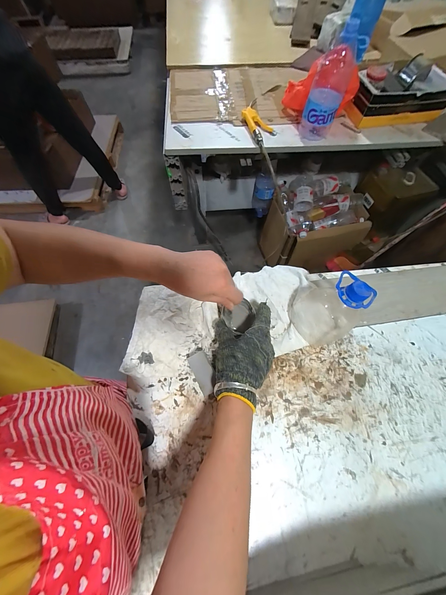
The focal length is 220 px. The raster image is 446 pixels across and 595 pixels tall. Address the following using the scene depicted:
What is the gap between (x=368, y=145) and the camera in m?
0.747

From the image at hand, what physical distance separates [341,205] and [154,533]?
134.4 centimetres

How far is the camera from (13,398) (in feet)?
0.507

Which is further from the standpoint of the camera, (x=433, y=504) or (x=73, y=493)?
(x=433, y=504)

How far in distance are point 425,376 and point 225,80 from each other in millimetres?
1246

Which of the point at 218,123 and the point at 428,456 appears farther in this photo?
the point at 218,123

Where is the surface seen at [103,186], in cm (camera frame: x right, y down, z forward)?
(-108.5, -100.9, 197.1)

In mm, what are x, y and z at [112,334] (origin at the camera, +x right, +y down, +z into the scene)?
(-709, 238, 1390)

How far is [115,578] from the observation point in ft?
0.424

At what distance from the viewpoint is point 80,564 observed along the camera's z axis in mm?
126

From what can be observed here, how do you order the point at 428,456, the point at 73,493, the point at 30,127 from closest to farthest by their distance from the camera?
the point at 73,493
the point at 428,456
the point at 30,127

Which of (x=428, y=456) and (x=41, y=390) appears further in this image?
(x=428, y=456)

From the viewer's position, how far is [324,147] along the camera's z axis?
758 millimetres

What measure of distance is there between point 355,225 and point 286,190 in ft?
1.345

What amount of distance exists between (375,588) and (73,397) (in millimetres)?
393

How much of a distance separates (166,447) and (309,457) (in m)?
0.223

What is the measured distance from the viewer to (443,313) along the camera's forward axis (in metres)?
0.446

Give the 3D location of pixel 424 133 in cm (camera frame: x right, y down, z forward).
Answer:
(70.1, -57.0, 75.7)

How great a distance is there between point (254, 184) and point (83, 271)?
3.784 ft

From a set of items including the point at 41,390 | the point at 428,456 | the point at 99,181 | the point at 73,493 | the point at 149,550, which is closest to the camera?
the point at 73,493

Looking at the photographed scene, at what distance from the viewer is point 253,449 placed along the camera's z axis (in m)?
0.343

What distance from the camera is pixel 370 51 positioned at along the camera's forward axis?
0.974 meters

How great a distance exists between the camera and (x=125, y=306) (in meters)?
1.468
